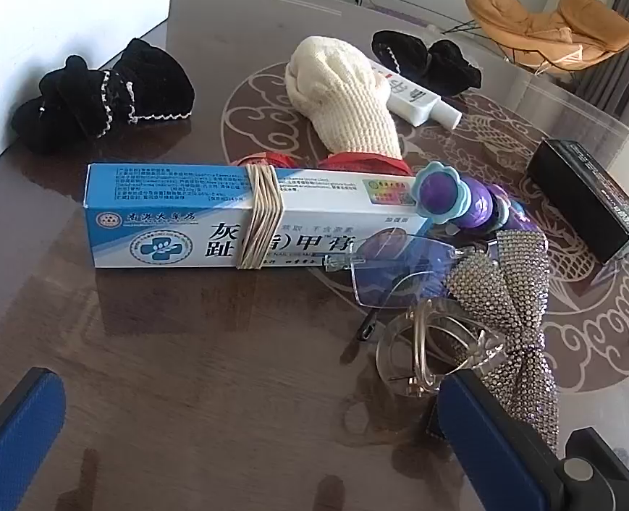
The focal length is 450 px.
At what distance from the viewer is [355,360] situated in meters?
0.18

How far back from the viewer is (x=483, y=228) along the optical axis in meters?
0.20

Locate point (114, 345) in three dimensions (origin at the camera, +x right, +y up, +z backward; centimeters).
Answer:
(-7.3, -3.4, -15.1)

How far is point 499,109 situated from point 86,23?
0.38 m

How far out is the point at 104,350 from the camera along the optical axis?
0.15 meters

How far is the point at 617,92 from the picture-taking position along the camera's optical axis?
2.07m

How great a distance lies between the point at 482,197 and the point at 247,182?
4.16 inches

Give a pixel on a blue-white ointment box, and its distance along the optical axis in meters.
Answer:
[230,229], 0.162 meters

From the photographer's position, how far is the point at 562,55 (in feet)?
5.18

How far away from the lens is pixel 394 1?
8.012ft

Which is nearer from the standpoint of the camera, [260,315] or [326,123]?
[260,315]

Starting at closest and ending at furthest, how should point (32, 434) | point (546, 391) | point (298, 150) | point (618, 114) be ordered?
1. point (32, 434)
2. point (546, 391)
3. point (298, 150)
4. point (618, 114)

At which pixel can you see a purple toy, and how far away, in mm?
(462, 200), 170 mm

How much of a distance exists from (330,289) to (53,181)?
0.15 meters

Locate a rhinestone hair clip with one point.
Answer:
(512, 301)

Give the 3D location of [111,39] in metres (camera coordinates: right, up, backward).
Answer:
(-0.146, 0.162, -0.279)

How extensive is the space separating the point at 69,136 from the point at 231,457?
0.18 m

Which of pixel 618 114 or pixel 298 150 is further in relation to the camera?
pixel 618 114

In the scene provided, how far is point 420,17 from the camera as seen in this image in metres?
2.49

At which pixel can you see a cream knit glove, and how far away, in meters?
(346, 98), 0.254 meters

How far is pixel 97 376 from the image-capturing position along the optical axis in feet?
0.46
